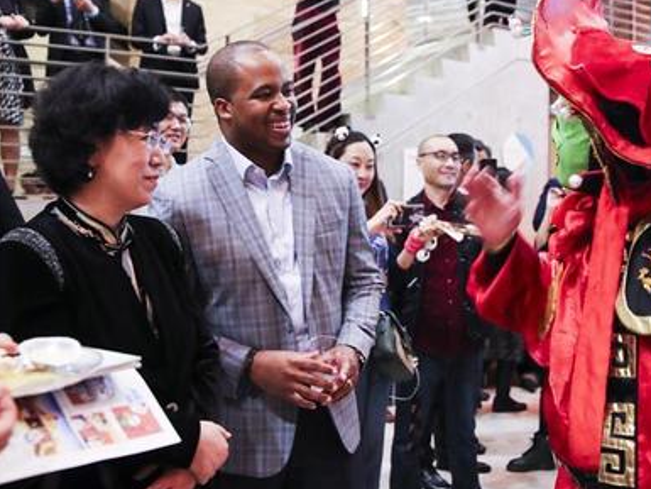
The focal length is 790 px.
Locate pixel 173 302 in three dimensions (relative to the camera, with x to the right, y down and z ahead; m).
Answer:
(-0.35, 0.13, 1.85)

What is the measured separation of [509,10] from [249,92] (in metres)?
7.30

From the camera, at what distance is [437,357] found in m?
3.95

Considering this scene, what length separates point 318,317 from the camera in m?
2.27

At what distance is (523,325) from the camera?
2.09m

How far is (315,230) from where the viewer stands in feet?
7.52

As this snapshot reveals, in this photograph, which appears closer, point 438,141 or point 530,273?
point 530,273

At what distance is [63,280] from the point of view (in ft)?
5.48

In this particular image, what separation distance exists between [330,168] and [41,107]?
89cm

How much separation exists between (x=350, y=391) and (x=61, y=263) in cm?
91

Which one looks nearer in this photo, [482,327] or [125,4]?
[482,327]

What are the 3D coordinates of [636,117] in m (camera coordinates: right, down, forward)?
(0.70, -0.29, 1.74)

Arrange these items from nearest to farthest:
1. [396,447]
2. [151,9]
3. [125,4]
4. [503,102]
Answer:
[396,447], [151,9], [503,102], [125,4]

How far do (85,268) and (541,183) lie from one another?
25.2 ft

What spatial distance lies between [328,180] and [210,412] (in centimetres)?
75

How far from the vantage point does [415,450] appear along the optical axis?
3.84 metres

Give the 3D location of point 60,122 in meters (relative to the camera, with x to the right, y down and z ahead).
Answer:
(-0.60, -0.28, 1.80)

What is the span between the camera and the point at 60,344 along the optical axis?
1244 millimetres

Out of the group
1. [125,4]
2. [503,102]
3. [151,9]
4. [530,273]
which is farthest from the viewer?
[125,4]

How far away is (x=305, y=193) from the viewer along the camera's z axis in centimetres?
231

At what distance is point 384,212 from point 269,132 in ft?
5.30

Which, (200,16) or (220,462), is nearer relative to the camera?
(220,462)

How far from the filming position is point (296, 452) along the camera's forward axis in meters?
2.22
